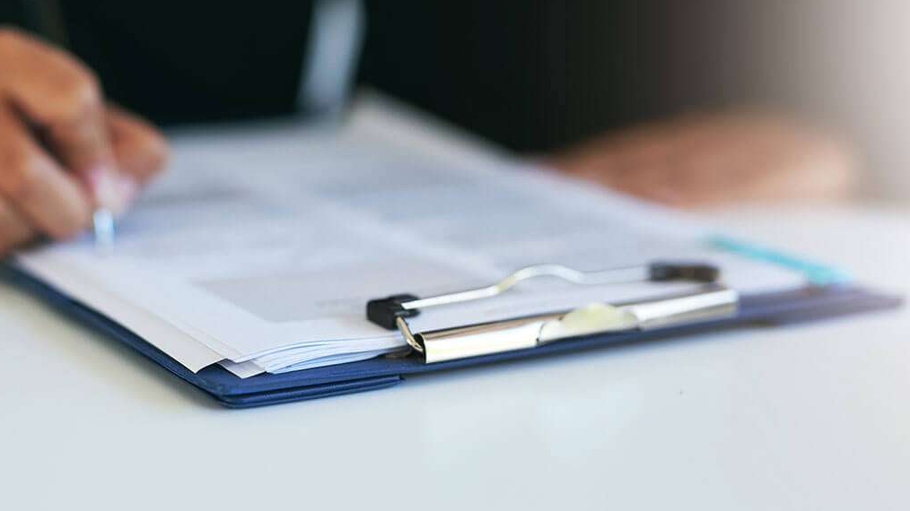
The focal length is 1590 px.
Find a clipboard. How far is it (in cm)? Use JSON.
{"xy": [405, 365], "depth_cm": 40.3}
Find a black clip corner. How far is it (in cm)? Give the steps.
Location: (683, 272)
Opposite edges: (648, 270), (718, 272)
Size in the image = √((718 − 648)² + (272 − 270)²) = 70 px
Actual size ≈ 2.0 cm
Distance from the camera = focal length × actual size / size in the image = 1590 × 2.0 / 70 = 45.4 cm
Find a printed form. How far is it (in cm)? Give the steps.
Location: (349, 246)
Opposite edges: (21, 262), (796, 272)
Size in the image = √((796 − 21)² + (272 − 262)²) = 775 px
Actual size ≈ 24.6 cm
Distance from the camera = focal length × actual size / size in the image = 1590 × 24.6 / 775 = 50.5 cm
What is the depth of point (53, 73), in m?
0.491
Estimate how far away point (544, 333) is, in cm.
41.4
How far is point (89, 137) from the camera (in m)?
0.489
